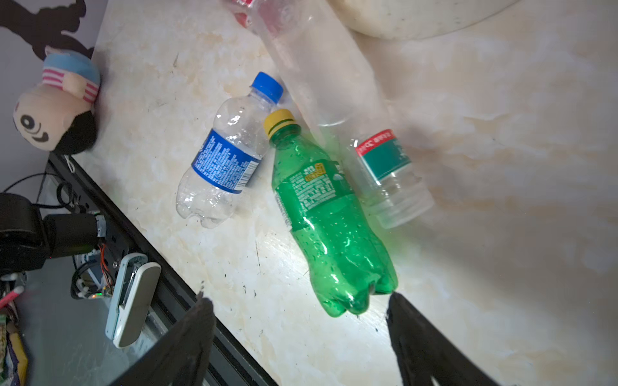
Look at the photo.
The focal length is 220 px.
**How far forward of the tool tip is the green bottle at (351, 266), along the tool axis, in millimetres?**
About 48 mm

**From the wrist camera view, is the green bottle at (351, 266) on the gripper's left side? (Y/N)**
N

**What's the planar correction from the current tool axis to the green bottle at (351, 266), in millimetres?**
33 mm right, 25 mm down

